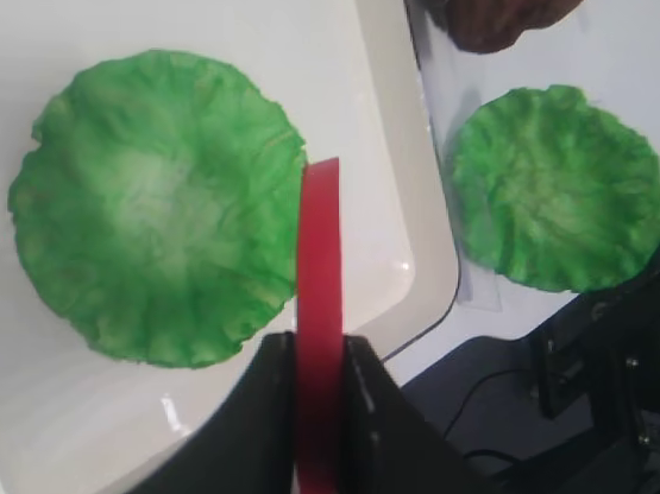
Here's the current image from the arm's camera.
Operator: Camera-to-spot at (653, 411) range?
a: 241 millimeters
b: 449 millimeters
Robot: b
Operator: The spot at (482, 483) or the spot at (599, 377), farther from camera?
a: the spot at (599, 377)
b: the spot at (482, 483)
Robot: a
Operator: Depth-wise, the spot at (515, 10) or the spot at (475, 245): which comes first?
a: the spot at (515, 10)
b: the spot at (475, 245)
Robot: a
Operator: Where along the depth axis is the spot at (215, 347), counting from the camera?
a: 344 millimeters
b: 228 millimeters
Robot: b
Operator: what is distance of the spot at (574, 108) to the camera
a: 39 millimeters
b: 76 millimeters
c: 286 millimeters
d: 147 millimeters
Robot: c
